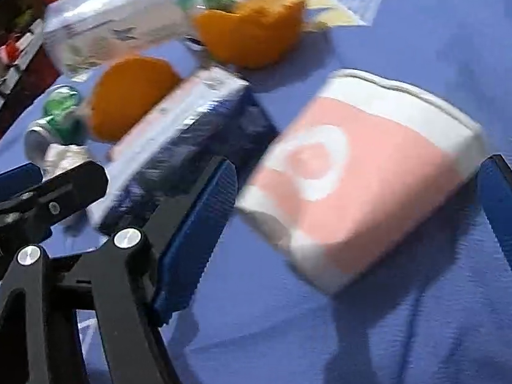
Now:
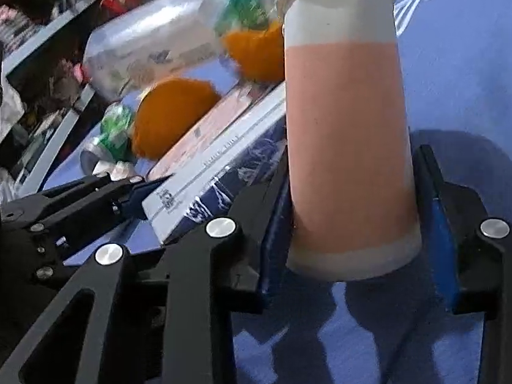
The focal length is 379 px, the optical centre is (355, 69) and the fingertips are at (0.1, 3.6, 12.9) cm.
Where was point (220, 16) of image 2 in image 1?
out of view
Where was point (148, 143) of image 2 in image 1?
[106, 123]
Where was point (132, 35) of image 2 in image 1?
[93, 11]
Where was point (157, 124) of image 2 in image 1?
[116, 103]
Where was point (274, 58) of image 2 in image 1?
[244, 39]
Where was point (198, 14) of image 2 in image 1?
out of view
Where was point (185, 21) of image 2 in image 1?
out of view
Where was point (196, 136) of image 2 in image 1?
[163, 115]
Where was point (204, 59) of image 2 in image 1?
[166, 38]
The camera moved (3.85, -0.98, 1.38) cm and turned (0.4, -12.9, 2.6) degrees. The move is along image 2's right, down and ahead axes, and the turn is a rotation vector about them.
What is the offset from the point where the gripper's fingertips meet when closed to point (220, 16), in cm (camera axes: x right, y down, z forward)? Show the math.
Match in image 1: out of view, so can't triangulate
Estimated depth ~ 30.2 cm
Right of the camera ~ -11.4 cm
Down from the camera ~ -4.4 cm
From the fingertips = (right, down, depth) - fingertips = (-11.4, -4.4, 30.2) - (0.1, 3.6, 12.9) = (-11.5, -8.0, 17.3) cm
Is that point where the fingertips would close? no
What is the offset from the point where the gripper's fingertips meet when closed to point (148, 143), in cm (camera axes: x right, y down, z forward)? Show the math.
Match in image 1: (106, 123)
Lens distortion: too large to triangulate
Estimated depth ~ 29.1 cm
Right of the camera ~ -18.1 cm
Down from the camera ~ 6.5 cm
From the fingertips = (right, down, depth) - fingertips = (-18.1, 6.5, 29.1) - (0.1, 3.6, 12.9) = (-18.2, 2.9, 16.2) cm
Is that point where the fingertips would close? no
